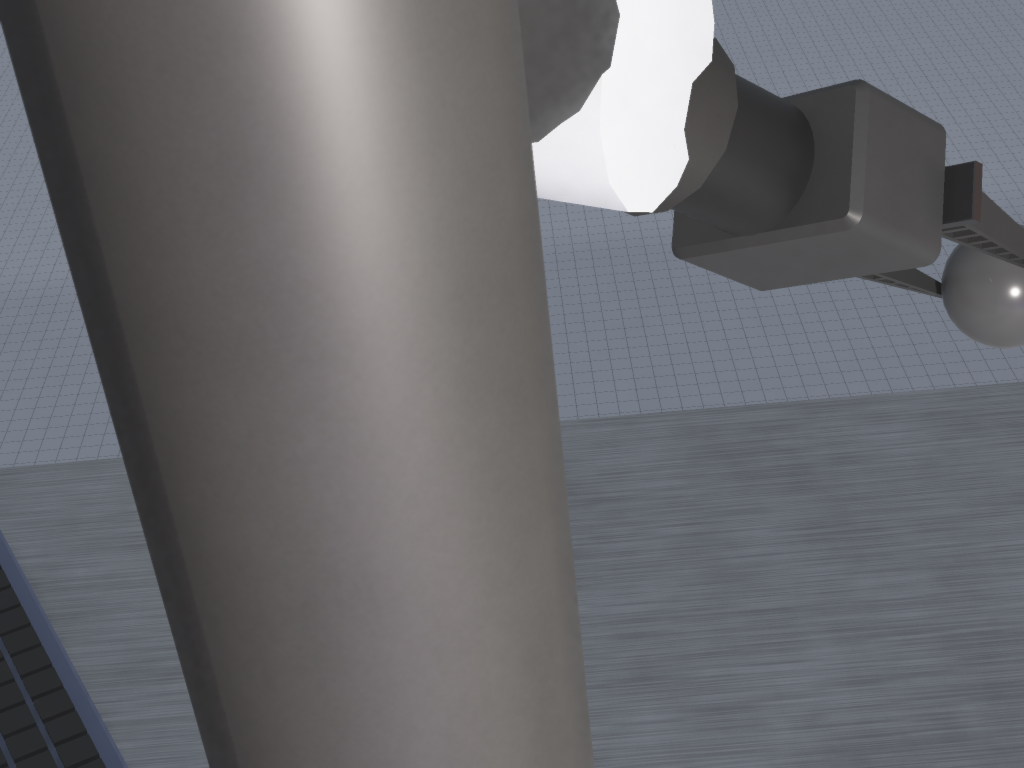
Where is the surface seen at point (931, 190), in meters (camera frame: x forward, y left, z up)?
(0.654, -0.160, 0.074)

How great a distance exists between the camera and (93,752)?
2.592 ft

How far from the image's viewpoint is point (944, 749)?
77.5 centimetres

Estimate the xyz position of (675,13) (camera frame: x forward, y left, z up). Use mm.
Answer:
(550, -53, 119)

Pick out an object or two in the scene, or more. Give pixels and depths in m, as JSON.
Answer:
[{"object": "ball", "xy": [984, 297], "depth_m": 0.754}]

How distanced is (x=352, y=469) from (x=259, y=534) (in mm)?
19

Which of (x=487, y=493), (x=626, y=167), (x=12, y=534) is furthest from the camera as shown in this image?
(x=12, y=534)

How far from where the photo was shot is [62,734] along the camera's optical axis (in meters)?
0.80

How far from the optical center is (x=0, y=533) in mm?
951

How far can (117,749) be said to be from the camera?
797 mm

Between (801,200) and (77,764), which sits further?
(77,764)

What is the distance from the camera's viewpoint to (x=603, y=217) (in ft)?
8.74

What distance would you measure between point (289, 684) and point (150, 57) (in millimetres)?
105

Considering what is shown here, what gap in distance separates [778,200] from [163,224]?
43.5cm

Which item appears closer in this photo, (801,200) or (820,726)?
(801,200)

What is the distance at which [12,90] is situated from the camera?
10.914 ft

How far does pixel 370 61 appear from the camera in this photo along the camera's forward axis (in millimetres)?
212

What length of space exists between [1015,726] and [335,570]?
1.983 feet
